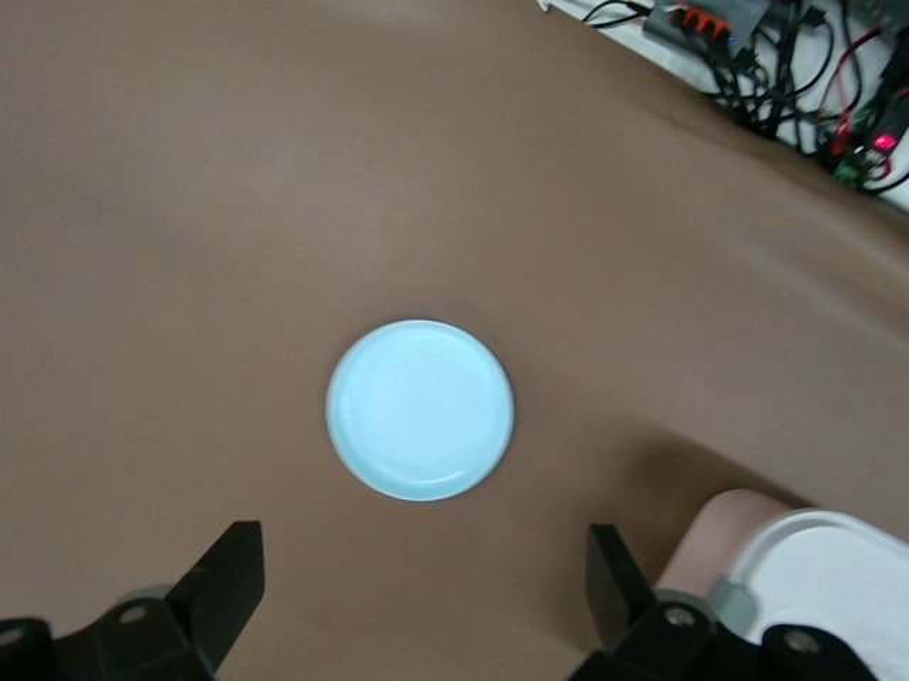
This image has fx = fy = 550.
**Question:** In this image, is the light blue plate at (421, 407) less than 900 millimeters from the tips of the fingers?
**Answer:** Yes.

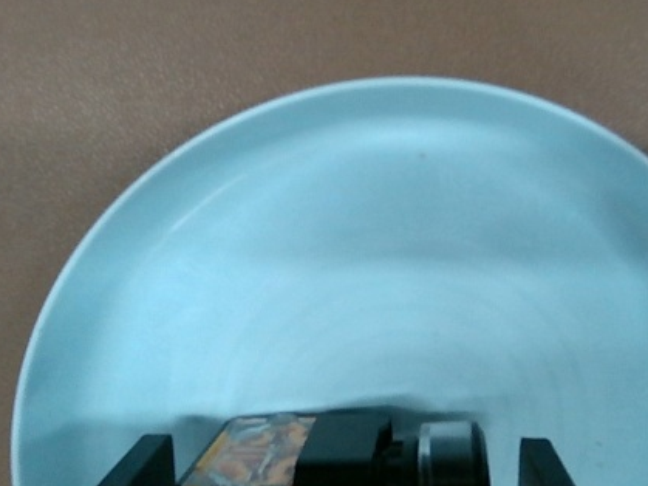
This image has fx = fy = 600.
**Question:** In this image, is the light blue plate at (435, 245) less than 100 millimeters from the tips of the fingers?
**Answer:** Yes.

